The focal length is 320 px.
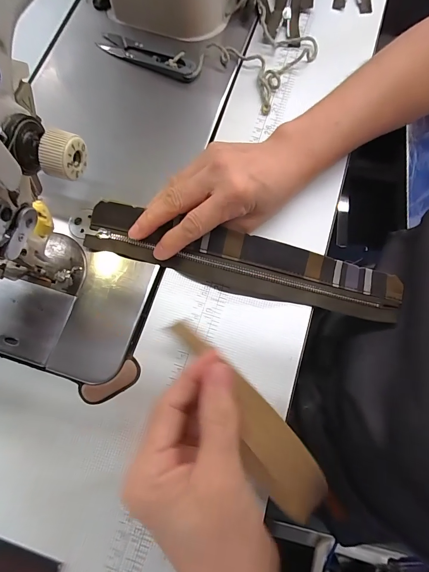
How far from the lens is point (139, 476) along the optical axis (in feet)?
0.492

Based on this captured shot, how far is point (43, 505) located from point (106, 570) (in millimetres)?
57

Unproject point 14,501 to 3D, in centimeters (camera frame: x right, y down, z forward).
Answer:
(-13.1, 14.2, 21.1)

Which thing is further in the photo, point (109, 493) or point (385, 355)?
point (385, 355)

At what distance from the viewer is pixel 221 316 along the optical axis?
249mm

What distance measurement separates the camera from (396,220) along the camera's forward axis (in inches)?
49.09

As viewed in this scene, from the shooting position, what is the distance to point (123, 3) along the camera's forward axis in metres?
0.303

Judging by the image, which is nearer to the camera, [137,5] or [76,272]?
[76,272]

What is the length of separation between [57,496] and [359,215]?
4.256ft

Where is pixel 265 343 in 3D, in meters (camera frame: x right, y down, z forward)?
(0.039, 0.044, 0.245)

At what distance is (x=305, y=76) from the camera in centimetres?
31.0

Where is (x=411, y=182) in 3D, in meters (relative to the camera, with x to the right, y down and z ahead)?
(0.360, -0.188, 0.587)

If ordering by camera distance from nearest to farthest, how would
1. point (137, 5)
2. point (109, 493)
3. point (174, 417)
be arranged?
1. point (174, 417)
2. point (109, 493)
3. point (137, 5)

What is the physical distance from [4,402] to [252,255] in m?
0.209

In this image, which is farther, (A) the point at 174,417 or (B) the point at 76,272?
(B) the point at 76,272

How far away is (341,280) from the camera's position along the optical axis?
25.9 centimetres

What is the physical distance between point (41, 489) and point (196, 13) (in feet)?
1.385

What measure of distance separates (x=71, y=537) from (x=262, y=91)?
0.380 meters

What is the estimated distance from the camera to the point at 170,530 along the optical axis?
0.146 metres

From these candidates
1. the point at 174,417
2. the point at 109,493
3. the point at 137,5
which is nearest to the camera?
the point at 174,417

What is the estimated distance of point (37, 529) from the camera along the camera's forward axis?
0.684 ft

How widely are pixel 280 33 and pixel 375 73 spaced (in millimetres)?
118

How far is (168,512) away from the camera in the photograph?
14.6cm
